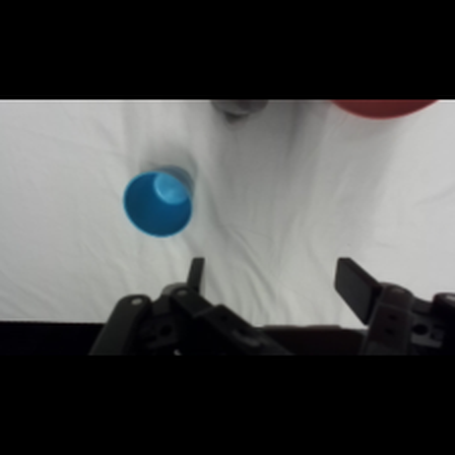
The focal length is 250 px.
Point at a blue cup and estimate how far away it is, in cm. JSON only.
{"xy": [159, 202], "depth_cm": 35.4}
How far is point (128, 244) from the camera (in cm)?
39.5
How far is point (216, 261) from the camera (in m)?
0.402
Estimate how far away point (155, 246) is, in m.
0.395
